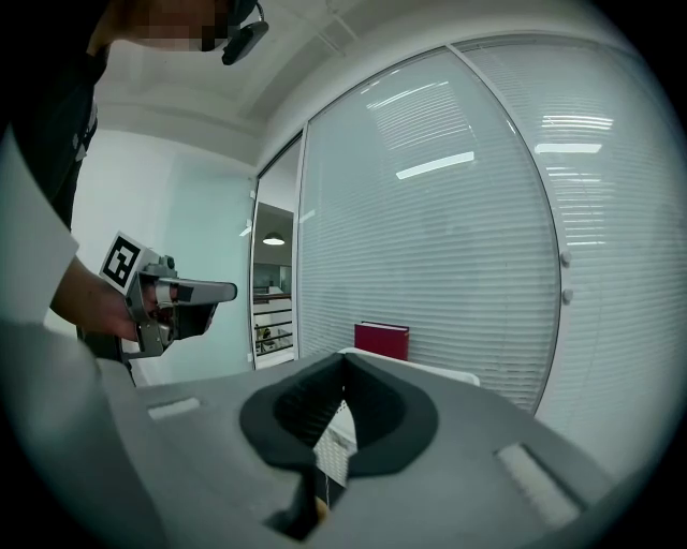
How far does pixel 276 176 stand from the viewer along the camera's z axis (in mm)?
2016

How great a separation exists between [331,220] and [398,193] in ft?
1.184

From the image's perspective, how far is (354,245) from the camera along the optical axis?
0.697 metres

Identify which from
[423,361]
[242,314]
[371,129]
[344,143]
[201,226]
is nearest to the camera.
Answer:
[423,361]

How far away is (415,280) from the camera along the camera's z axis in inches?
20.59

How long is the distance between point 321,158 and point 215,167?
1378 mm

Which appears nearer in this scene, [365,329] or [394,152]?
[365,329]

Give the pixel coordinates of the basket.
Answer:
(338,445)

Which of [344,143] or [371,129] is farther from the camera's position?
[344,143]

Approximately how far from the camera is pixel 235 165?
1.458 meters

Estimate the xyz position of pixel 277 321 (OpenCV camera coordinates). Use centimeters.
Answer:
(-100.2, 72.6, 229.0)

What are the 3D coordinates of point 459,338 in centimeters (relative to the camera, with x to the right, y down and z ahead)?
(35.8, 20.2, 41.7)

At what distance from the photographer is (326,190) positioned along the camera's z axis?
829 millimetres

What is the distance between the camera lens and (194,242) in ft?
3.909

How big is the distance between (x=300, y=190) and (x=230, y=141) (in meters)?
1.551

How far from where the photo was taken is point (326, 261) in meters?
0.801

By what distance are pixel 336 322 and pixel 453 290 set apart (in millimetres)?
512

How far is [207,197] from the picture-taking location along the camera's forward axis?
126.0 centimetres
